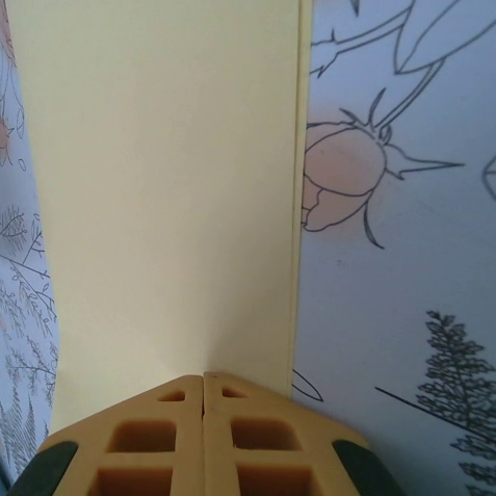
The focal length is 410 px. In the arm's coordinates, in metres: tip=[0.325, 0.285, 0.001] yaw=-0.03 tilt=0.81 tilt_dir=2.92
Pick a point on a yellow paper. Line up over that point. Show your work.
Yellow paper: at (165, 103)
Spot straight below the gripper: (210, 391)
Offset right in the image: about -0.013 m
Offset up in the image: about 0.064 m
Image right, in the arm's axes = (cos(yaw), sin(yaw)) = (cos(-0.03), sin(-0.03)) = (1.000, -0.030)
Image up, in the arm's axes = (-sin(yaw), cos(yaw)) = (0.030, 1.000)
Move = offset right * image right + offset up * image up = -0.013 * (1.000, -0.030) + 0.064 * (0.030, 1.000) = (-0.011, 0.064) m
New position = tip + move = (0.325, 0.285) + (-0.011, 0.064) = (0.314, 0.349) m
Distance to move = sqrt((-0.011)^2 + 0.064^2) = 0.065 m
Lined up before moving (within 0.02 m)? 0.065 >= 0.02, so no
